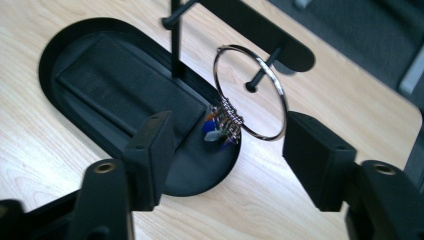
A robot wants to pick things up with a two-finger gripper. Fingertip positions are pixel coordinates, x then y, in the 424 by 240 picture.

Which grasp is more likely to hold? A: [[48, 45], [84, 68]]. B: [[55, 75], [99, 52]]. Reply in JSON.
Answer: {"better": "A", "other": "too_narrow"}

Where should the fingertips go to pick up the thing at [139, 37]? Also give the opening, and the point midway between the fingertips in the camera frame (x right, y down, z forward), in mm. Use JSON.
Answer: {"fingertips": [[43, 103], [90, 78]], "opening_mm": 67, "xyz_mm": [-197, -40, 296]}

